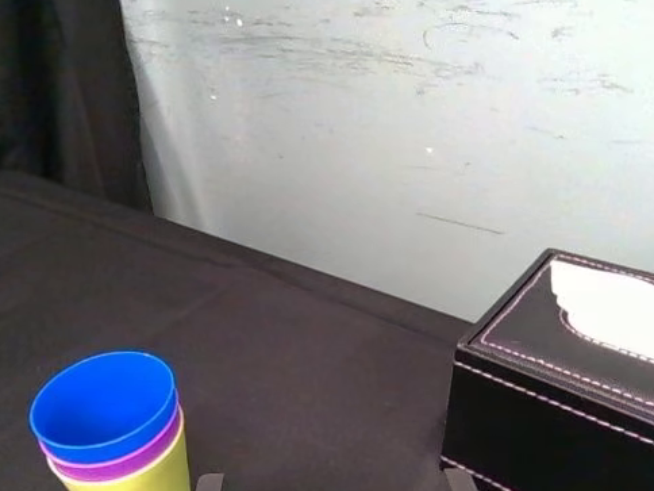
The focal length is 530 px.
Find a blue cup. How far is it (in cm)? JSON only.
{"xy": [107, 406], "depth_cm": 27.4}
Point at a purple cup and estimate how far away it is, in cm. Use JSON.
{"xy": [115, 468], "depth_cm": 22.3}
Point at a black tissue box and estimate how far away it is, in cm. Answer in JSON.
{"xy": [599, 440], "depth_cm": 23.6}
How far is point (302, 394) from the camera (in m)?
0.38
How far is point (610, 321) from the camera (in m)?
0.26
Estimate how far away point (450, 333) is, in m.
0.43
